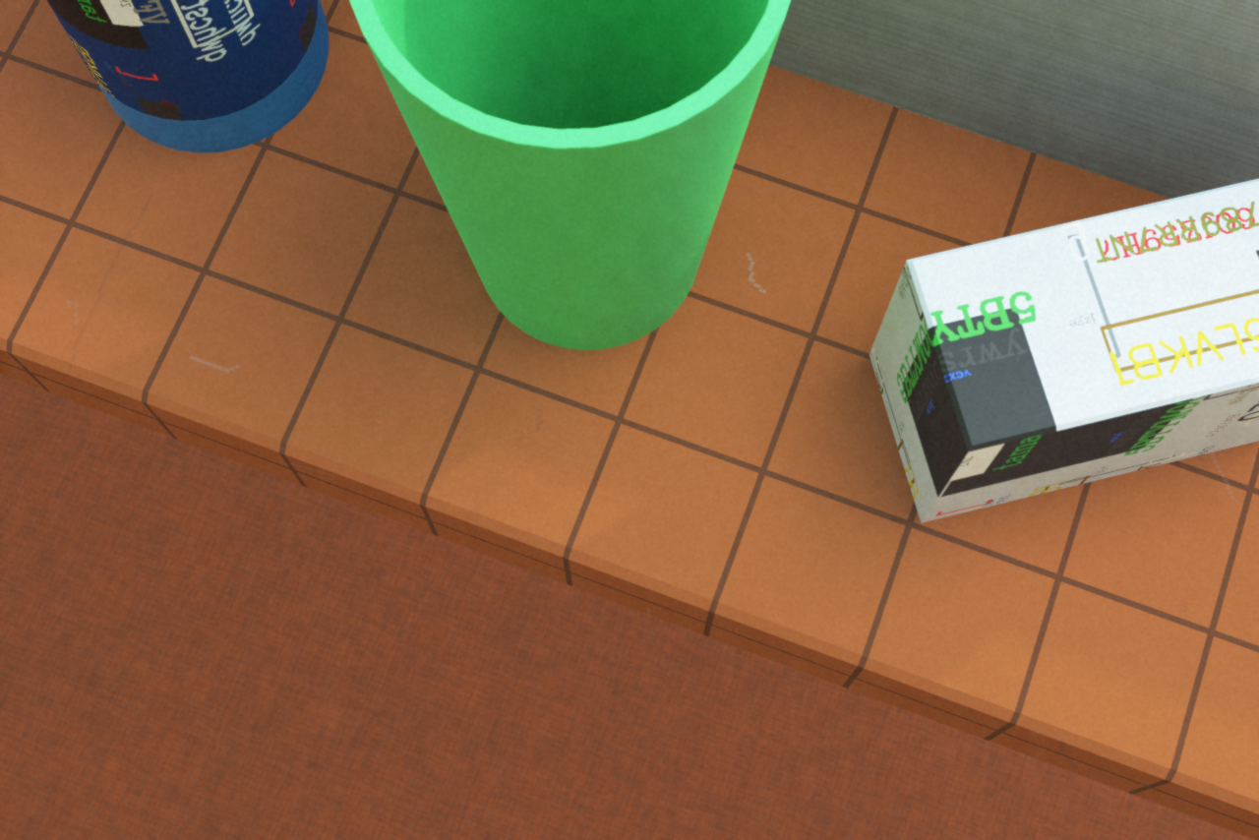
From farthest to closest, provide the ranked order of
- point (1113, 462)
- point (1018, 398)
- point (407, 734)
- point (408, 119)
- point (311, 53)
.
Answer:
point (407, 734), point (311, 53), point (1113, 462), point (1018, 398), point (408, 119)

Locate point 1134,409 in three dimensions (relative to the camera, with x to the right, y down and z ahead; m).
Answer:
(0.088, -0.002, 0.296)

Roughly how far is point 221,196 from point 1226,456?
0.22m

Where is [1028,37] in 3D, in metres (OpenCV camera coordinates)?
(0.078, -0.074, 0.329)

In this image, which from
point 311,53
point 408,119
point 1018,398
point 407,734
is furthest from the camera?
point 407,734

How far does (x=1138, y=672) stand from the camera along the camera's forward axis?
33.3 centimetres

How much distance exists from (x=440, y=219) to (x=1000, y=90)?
121 millimetres

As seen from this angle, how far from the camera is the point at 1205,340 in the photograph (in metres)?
0.30

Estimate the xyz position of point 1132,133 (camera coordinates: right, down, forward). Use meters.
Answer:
(0.103, -0.059, 0.346)

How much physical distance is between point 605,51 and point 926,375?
89 millimetres

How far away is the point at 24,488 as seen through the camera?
1251 mm

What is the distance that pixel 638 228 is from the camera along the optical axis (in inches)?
11.15

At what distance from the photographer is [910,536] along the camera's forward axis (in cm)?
34.1

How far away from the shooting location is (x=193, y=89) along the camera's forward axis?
0.34 metres

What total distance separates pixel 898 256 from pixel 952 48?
45mm

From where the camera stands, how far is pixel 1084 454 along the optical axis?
1.045ft

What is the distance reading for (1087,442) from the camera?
30.9cm

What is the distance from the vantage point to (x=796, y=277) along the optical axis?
358 mm

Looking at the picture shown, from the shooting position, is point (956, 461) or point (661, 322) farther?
point (661, 322)

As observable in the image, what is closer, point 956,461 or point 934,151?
point 956,461

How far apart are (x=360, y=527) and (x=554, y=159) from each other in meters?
1.02

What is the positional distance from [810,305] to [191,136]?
13.6 centimetres
